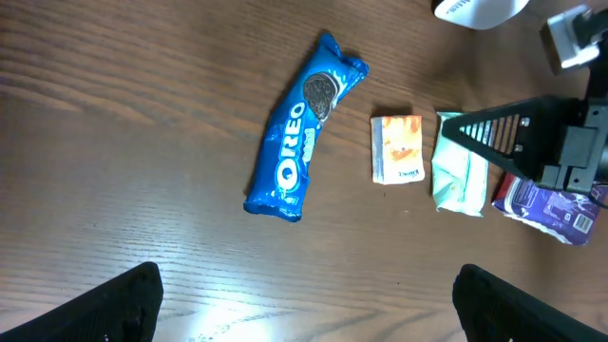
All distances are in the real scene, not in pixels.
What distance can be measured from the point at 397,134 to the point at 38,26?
343mm

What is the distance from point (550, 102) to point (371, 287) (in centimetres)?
26.2

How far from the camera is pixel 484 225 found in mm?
413

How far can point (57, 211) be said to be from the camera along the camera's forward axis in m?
0.274

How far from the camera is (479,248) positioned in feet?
1.359

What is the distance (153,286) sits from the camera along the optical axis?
91 millimetres

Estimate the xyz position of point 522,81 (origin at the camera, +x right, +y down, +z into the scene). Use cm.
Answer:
(28.9, -12.2, 41.0)

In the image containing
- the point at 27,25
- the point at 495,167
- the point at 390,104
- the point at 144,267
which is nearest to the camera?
the point at 144,267

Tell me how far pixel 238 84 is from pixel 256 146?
0.214 feet

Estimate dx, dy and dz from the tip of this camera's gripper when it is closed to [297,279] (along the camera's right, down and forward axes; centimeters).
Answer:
(-0.9, 8.7, 25.0)

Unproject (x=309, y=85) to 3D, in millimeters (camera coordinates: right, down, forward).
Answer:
(2, -84, 298)

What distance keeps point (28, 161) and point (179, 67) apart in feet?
0.499

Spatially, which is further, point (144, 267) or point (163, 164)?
point (163, 164)

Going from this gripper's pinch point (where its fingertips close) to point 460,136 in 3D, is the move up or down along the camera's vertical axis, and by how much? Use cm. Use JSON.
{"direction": "up", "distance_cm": 6.5}

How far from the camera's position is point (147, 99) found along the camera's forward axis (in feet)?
0.942

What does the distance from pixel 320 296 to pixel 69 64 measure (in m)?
0.338

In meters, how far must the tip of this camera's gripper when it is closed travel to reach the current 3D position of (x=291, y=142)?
0.212

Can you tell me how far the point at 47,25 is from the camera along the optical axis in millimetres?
261

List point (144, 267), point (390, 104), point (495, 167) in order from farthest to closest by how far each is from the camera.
point (495, 167), point (390, 104), point (144, 267)

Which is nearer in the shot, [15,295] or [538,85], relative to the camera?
[15,295]

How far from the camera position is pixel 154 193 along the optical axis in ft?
0.970

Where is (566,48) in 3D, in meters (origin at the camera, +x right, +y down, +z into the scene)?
(0.190, -0.090, 0.223)

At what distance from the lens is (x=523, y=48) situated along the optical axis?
406mm

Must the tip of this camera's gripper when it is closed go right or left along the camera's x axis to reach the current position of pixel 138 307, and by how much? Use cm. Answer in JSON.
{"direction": "left", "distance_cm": 4.5}

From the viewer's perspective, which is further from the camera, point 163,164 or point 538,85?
point 538,85

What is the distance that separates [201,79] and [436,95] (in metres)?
0.271

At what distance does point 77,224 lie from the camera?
11.01 inches
